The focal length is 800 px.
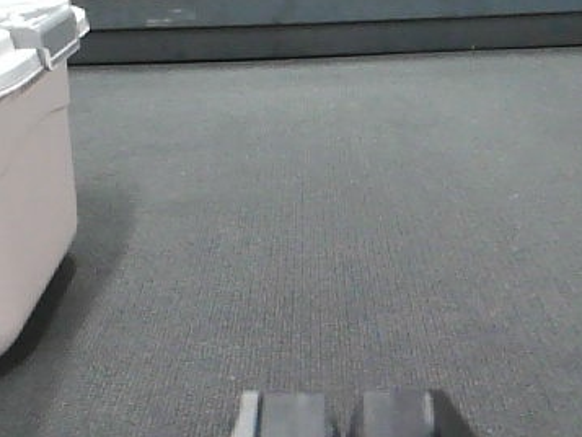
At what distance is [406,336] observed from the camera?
0.397 meters

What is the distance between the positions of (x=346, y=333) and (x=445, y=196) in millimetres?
191

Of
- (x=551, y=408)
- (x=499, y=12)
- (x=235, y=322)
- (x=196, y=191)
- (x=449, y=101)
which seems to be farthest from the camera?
(x=499, y=12)

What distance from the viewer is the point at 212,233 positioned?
530 mm

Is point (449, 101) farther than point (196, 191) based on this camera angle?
Yes

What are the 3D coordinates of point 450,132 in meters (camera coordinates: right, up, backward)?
(0.139, 0.075, -0.694)

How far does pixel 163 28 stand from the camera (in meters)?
0.990

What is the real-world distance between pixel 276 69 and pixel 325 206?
1.396ft

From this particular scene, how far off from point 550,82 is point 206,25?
0.415 metres

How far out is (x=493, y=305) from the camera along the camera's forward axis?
0.419 meters

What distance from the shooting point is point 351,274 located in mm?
463

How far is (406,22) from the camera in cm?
98.4

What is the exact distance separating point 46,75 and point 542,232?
303 millimetres

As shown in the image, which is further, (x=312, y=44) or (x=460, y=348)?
(x=312, y=44)

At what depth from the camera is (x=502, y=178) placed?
58.6cm

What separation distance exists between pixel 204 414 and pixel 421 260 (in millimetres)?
179

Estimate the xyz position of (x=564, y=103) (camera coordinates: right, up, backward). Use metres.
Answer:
(0.257, 0.108, -0.747)

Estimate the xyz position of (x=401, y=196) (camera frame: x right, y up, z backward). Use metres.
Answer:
(0.079, 0.016, -0.566)

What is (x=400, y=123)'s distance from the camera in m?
0.727

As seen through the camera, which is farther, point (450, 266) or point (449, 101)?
point (449, 101)

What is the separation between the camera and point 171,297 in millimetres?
452

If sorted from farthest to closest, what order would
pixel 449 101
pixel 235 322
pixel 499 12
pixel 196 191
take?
pixel 499 12 > pixel 449 101 > pixel 196 191 > pixel 235 322

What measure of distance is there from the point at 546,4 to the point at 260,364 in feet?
2.373
